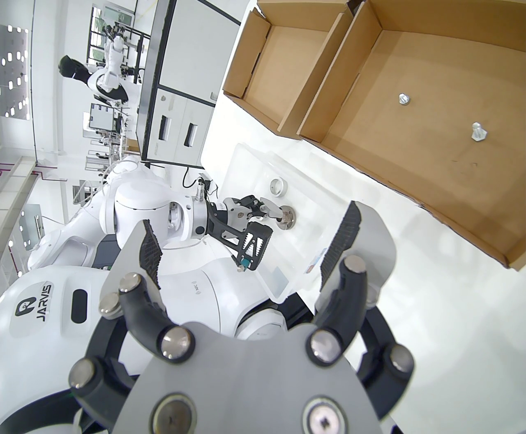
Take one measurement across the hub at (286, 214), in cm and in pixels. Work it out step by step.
True size: about 5.3 cm
Endpoints: (285, 229), (288, 206)
Apparent size = sqrt((288 - 285)^2 + (229 - 206)^2) = 23 px
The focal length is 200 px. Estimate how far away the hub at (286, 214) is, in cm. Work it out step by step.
Depth = focal length * true size / apparent size = 200 * 5.3 / 23 = 46.1 cm
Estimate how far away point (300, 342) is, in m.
0.057
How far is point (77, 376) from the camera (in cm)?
5.5
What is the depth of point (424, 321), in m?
0.249
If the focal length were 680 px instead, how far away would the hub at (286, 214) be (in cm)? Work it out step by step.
Depth = focal length * true size / apparent size = 680 * 5.3 / 23 = 156.7 cm
